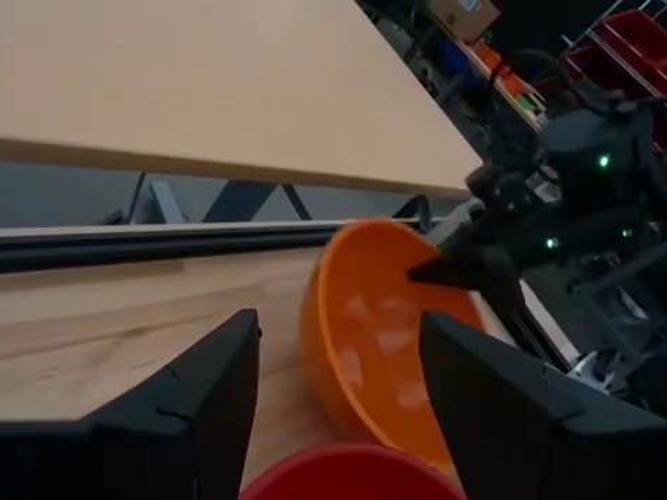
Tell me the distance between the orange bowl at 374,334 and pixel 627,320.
Approx. 9.3ft
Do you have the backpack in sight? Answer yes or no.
No
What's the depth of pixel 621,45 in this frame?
Approx. 11.1ft
